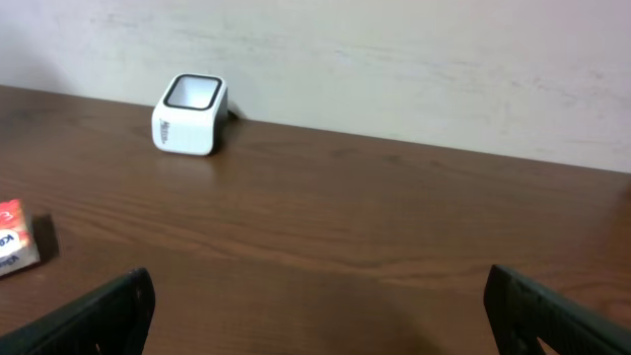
Input: Is pixel (382, 290) nearer to the point the photo was taken from than pixel (304, 47)? (Y/N)
Output: Y.
Input: Please report the distance between the lens and pixel (301, 76). In cm, please. Digits only.
Output: 57.0
Input: Give the depth of pixel (279, 223) relative to the camera. In cm, please. Digits only.
Output: 37.5
Input: Report the point-to-point distance between pixel (304, 47) and pixel (276, 108). In cm, please. Digits only.
Output: 11.9
Input: Estimate how far pixel (279, 223) lies from pixel (382, 290) in the physical scene. In cm, please. Digits only.
Output: 13.5
Input: Depth of pixel (216, 63) from the viewer (cm)? Digits only.
Output: 57.3
Input: How much distance separates the camera from pixel (275, 130) (cm)? Digits only.
Output: 59.1
